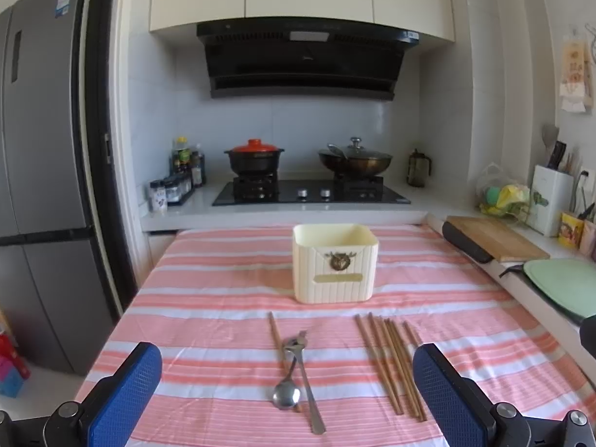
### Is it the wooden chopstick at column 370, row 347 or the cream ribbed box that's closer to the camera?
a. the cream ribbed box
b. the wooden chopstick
b

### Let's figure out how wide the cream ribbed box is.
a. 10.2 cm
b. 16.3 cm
b

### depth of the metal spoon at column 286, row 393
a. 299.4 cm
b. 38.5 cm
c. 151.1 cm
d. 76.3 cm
b

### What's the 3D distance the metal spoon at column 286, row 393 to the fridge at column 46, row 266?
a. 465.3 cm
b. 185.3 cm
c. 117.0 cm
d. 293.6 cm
c

